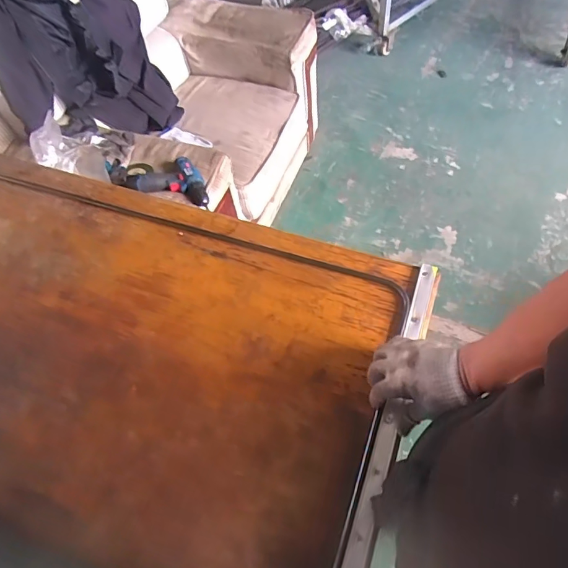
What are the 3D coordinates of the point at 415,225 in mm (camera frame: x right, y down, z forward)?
(537, -237, 1777)

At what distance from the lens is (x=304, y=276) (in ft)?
2.667

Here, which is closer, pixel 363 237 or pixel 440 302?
pixel 440 302

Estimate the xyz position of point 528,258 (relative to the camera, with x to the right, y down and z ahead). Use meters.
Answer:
(0.950, -0.097, 1.661)

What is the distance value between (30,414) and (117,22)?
121.4 centimetres

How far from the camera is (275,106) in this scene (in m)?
1.694

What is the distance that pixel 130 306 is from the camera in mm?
822

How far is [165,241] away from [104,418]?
0.330 m

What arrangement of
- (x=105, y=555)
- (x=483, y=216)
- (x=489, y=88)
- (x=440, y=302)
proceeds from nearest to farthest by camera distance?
(x=105, y=555) < (x=440, y=302) < (x=483, y=216) < (x=489, y=88)

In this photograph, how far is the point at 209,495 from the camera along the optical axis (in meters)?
0.670

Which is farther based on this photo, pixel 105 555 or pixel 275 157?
pixel 275 157

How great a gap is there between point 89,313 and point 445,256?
51.71 inches

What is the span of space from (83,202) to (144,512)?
1.986 feet

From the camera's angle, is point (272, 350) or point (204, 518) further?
point (272, 350)

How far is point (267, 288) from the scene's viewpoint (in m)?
0.810

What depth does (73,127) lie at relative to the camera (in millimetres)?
1397

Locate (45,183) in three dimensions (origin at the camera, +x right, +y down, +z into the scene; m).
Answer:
(-0.505, -0.218, 0.992)

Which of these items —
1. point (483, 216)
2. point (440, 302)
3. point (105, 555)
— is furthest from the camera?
point (483, 216)

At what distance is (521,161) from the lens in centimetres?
192.9

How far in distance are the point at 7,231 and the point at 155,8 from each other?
1.209 m

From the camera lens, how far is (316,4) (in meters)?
2.223

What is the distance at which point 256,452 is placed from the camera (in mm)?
680

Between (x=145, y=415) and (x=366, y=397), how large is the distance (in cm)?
34.1
